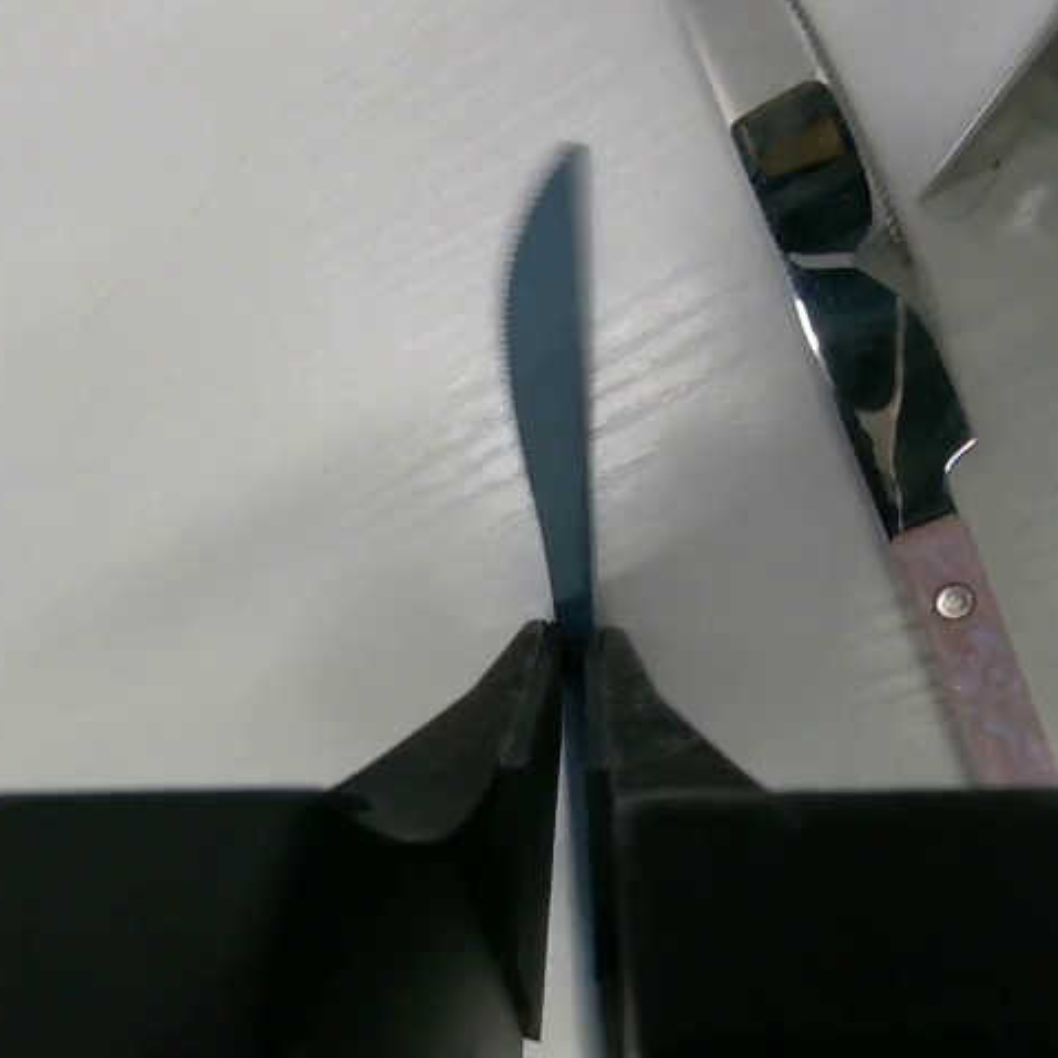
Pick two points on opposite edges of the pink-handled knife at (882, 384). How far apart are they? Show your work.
Actual span ≈ 1.6 cm
Opposite edges: (837, 401), (942, 362)
Apparent span = √((942 − 837)² + (401 − 362)²) = 112 px
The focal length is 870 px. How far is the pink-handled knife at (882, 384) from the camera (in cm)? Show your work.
Depth = focal length × actual span / apparent span = 870 × 1.6 / 112 = 12.4 cm
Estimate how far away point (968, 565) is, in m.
0.132
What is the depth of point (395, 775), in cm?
8.1
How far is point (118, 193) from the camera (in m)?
0.152
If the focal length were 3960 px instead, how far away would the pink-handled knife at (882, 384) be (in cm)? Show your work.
Depth = focal length × actual span / apparent span = 3960 × 1.6 / 112 = 56.6 cm
